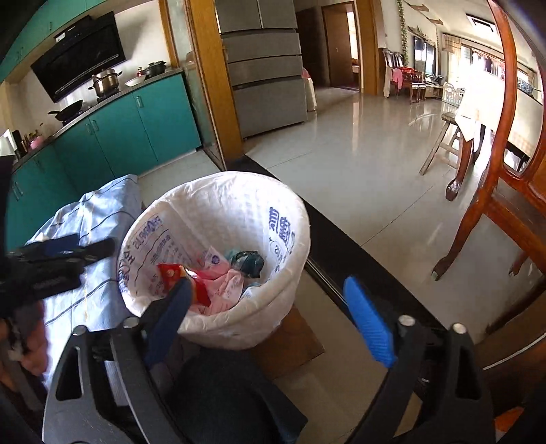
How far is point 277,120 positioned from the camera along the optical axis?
1.771 metres

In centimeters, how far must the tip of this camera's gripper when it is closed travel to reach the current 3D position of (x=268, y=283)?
7.1

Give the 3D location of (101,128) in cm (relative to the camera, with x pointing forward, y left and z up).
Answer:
(114.1, 134.2, 74.0)

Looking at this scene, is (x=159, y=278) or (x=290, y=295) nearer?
(x=290, y=295)

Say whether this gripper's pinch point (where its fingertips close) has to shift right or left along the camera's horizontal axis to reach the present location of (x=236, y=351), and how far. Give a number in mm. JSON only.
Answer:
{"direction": "left", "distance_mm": 43}

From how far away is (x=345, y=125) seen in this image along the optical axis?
5.998 ft

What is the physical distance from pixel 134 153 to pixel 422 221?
2051mm

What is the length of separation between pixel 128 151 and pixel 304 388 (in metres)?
1.896

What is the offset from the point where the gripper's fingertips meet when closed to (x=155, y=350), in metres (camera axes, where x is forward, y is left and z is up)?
(-0.070, 0.045, -0.012)

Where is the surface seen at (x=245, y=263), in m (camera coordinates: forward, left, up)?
(0.388, 0.047, -0.079)

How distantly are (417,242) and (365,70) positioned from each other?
12.324 feet

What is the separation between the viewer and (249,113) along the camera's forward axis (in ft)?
5.243

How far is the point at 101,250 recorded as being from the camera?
0.437 feet

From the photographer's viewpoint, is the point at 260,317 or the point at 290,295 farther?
the point at 290,295

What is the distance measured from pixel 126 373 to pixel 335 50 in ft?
16.969

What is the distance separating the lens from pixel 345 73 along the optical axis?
12.220 feet

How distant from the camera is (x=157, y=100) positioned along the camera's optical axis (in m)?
1.295

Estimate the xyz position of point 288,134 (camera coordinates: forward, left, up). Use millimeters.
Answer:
(1738, -161, 765)

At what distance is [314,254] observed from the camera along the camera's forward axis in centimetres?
77.4

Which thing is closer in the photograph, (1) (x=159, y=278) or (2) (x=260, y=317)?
(2) (x=260, y=317)

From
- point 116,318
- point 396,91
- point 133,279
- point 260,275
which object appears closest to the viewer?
point 116,318

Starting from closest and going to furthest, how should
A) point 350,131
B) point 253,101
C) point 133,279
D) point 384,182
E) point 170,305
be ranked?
point 170,305 < point 133,279 < point 384,182 < point 253,101 < point 350,131

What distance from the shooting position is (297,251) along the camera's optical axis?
0.714 ft

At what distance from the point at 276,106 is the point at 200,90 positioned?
31.09 inches

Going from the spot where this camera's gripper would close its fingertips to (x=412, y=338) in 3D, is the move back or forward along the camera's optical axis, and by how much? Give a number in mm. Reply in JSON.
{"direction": "back", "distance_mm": 75}

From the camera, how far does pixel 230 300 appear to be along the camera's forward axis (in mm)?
297

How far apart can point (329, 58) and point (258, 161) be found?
387.7 cm
